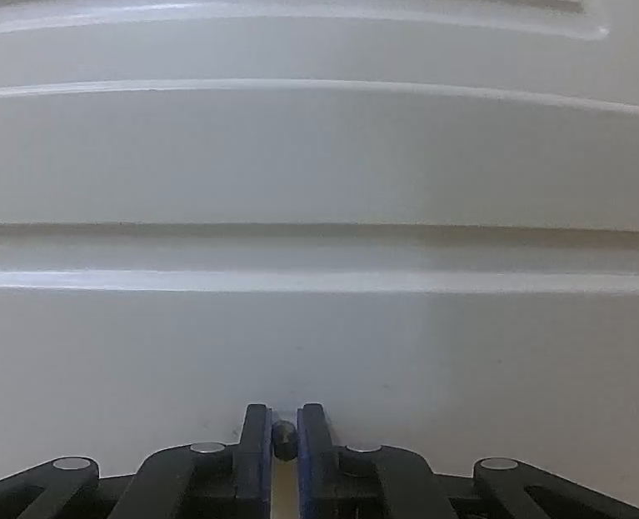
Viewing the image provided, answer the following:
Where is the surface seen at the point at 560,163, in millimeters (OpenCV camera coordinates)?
(64, -25, 156)

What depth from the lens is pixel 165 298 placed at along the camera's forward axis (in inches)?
6.26

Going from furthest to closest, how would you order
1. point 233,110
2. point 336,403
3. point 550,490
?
point 336,403
point 233,110
point 550,490

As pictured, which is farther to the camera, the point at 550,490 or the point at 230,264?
the point at 230,264

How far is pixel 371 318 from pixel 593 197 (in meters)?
0.070

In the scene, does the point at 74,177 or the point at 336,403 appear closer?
the point at 74,177

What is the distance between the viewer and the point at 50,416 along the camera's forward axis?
0.536 ft

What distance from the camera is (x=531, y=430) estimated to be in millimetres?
176

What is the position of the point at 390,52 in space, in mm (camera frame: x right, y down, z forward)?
(32, -91, 264)

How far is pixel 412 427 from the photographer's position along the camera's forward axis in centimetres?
17.2

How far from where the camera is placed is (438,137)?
15.2 cm

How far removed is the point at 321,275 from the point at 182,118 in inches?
2.09

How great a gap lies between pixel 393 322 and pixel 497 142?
2.15 inches

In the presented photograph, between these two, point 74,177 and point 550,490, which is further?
point 74,177

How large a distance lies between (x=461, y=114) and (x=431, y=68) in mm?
127

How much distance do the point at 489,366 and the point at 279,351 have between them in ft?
0.195

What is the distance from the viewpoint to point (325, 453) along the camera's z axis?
121 mm

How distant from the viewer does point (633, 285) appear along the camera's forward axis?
0.170m

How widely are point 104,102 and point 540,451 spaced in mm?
159

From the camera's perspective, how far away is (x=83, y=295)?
15.7 cm

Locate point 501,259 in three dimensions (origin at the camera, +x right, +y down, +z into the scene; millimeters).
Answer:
(49, 0, 165)

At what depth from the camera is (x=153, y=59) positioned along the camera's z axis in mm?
257

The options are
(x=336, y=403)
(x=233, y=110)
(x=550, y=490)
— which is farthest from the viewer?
(x=336, y=403)
